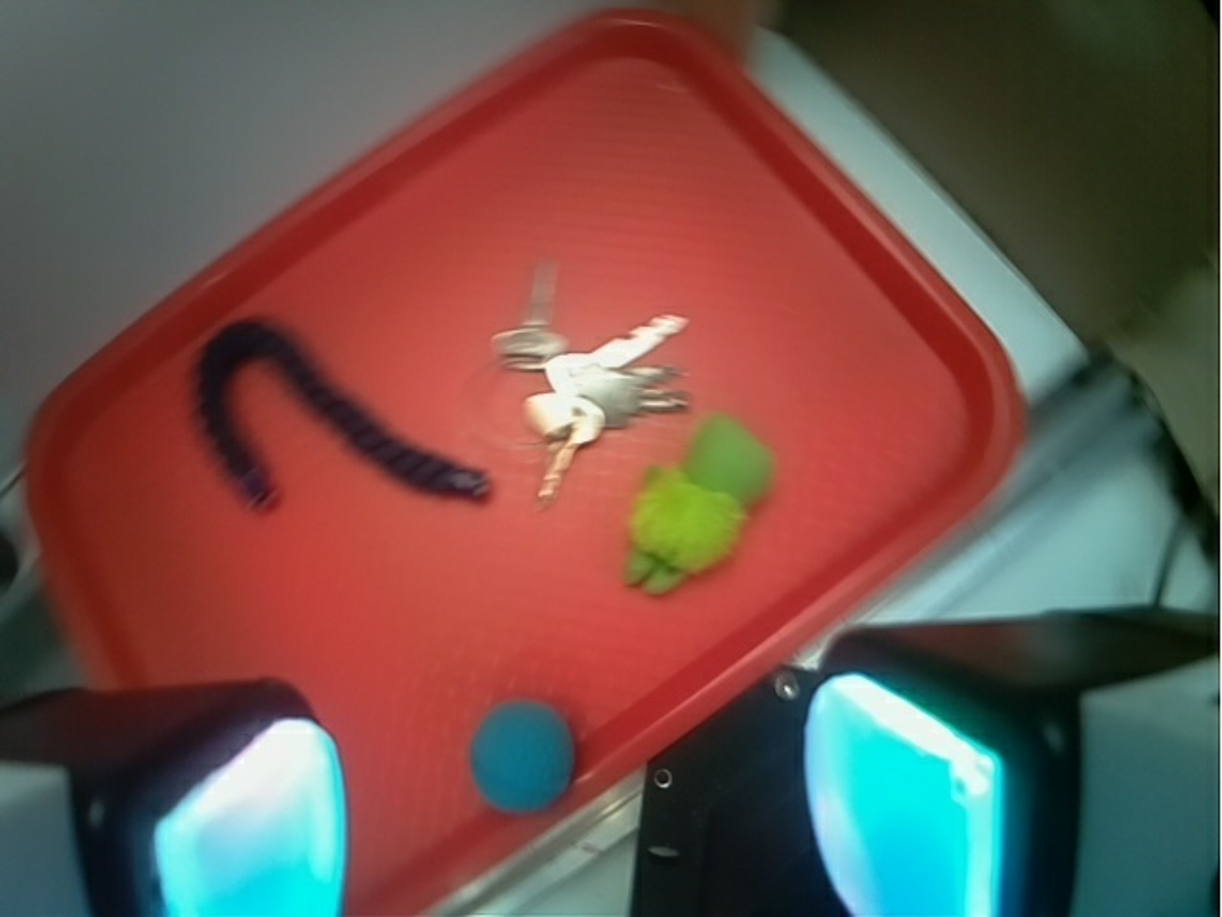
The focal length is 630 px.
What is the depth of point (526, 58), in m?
0.304
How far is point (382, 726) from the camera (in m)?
0.271
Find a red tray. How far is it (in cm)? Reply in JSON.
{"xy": [802, 191], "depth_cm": 28.6}
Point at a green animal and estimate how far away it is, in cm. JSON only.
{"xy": [697, 505], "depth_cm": 25.3}
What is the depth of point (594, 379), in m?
0.283
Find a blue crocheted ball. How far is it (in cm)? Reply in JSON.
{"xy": [520, 755], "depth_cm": 23.5}
